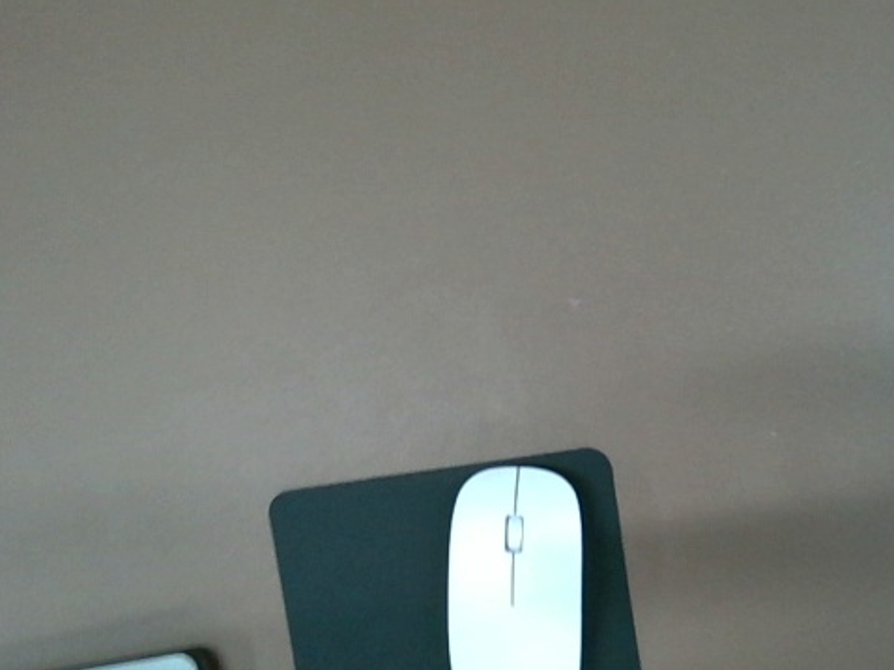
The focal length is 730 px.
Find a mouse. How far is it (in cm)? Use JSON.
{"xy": [517, 596], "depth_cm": 30.2}
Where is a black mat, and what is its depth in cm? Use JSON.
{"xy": [361, 618], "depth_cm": 33.8}
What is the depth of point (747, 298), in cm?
30.8
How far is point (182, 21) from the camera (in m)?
0.336
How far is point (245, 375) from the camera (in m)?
0.341
